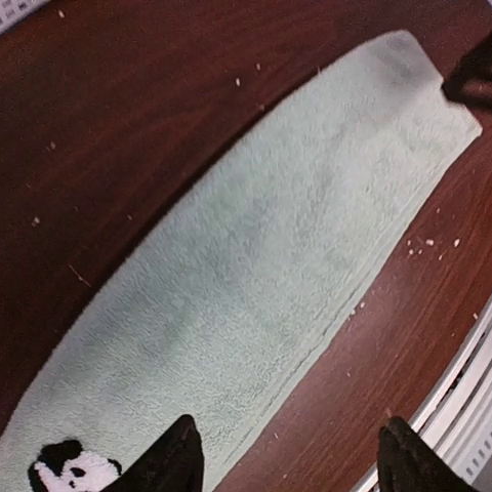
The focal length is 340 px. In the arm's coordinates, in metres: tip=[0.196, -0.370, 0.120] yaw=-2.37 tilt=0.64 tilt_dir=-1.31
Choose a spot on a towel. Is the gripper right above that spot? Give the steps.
Towel: pixel (235, 292)
Spot straight below the gripper: (227, 367)
Gap right in the picture ~ 0.005 m
Gap up in the picture ~ 0.044 m
Picture right, in the arm's axes = (cos(yaw), sin(yaw)) = (cos(-2.37), sin(-2.37)) = (-0.717, -0.697)
Picture up, in the arm's axes = (-sin(yaw), cos(yaw)) = (0.697, -0.717)
Move = gap right * picture right + gap up * picture up = 0.005 * (-0.717, -0.697) + 0.044 * (0.697, -0.717) = (0.027, -0.035) m
New position = tip + move = (0.196, -0.370) + (0.027, -0.035) = (0.223, -0.405) m
Distance to move = sqrt(0.027**2 + (-0.035)**2) = 0.044 m
Lined up (within 0.02 m)? 0.044 >= 0.02, so no
